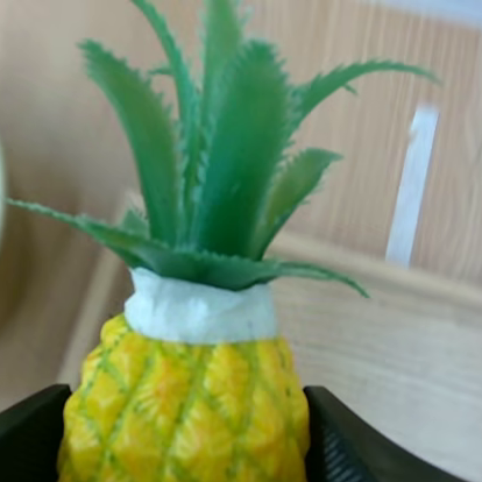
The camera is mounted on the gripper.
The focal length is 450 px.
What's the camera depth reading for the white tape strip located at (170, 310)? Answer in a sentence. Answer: The estimated depth of the white tape strip located at (170, 310) from the camera is 3.7 inches.
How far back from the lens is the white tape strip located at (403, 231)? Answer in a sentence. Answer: The image puts the white tape strip located at (403, 231) at a depth of 9.2 inches.
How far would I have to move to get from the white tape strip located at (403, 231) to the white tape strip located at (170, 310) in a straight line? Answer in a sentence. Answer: Measured point to point, the white tape strip located at (403, 231) and the white tape strip located at (170, 310) are 6.9 inches apart.
